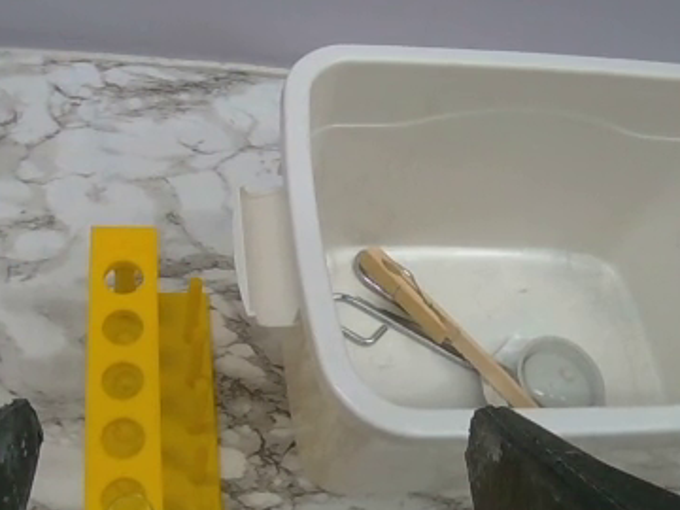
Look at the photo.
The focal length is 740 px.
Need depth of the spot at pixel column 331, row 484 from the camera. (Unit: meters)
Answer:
0.448
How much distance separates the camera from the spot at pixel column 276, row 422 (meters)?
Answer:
0.481
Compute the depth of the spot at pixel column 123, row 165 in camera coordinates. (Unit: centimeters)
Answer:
56.8
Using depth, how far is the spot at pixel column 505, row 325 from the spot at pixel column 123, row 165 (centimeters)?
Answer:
31.5
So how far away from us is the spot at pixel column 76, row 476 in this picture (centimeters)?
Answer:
43.2
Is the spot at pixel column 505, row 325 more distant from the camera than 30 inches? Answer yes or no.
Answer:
no
